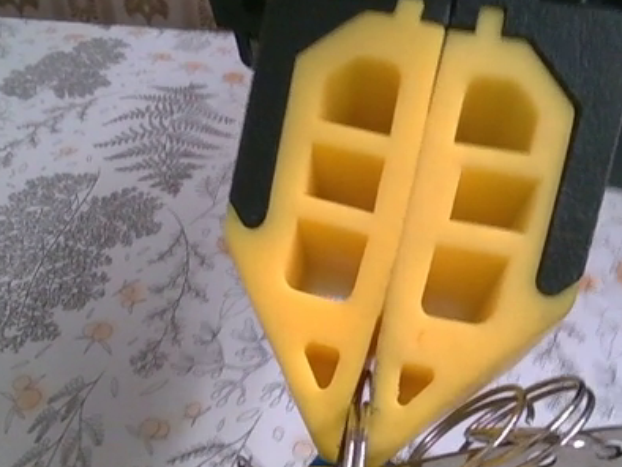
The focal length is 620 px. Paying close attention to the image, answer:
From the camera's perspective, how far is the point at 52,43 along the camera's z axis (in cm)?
59.0

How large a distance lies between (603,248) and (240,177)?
1.133 ft

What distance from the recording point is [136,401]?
11.18 inches

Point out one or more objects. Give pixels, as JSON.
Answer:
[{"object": "keyring", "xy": [504, 425]}]

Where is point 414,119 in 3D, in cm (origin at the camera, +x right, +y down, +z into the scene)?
(1.4, -1.6, 8.6)

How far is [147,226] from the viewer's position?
38.5cm

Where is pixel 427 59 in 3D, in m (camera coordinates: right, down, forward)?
(0.016, -0.024, 0.087)

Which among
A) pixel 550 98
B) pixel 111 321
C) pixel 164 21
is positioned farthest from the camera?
pixel 164 21

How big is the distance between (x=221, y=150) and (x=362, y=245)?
377 mm

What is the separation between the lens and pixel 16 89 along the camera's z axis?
519 millimetres

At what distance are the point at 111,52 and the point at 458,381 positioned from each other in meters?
0.56

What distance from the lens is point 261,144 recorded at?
0.09 metres

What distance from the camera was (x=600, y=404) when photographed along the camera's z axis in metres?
0.29

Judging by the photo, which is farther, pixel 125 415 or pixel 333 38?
pixel 125 415

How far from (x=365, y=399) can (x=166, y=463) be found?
0.20 m

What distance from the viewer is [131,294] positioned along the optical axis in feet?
1.11

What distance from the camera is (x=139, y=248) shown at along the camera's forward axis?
14.50 inches

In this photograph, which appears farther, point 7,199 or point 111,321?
point 7,199
